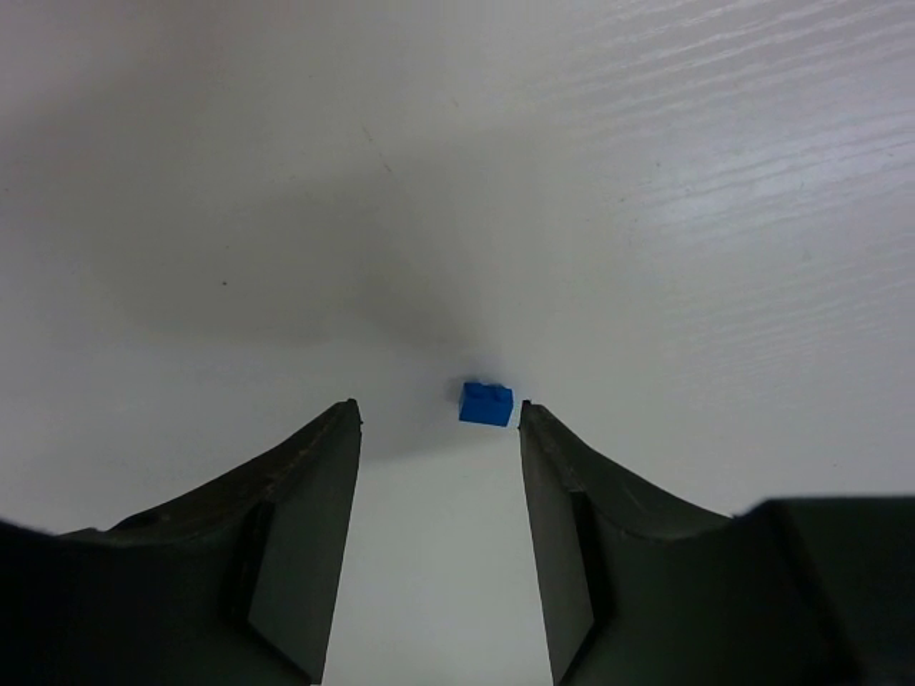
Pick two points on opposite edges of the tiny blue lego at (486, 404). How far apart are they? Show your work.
Real size ≈ 1.2 cm
Edges: (484, 424), (489, 384)
Size in pixels = sqrt((489 - 484)^2 + (424 - 384)^2) = 40 px
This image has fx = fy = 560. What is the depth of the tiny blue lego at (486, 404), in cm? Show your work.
Depth = focal length * real size / size in pixels = 560 * 1.2 / 40 = 16.8 cm
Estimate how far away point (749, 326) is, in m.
0.161
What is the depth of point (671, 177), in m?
0.136
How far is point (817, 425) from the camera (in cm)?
18.4
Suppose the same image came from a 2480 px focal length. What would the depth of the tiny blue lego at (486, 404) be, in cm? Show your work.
Depth = focal length * real size / size in pixels = 2480 * 1.2 / 40 = 74.4 cm
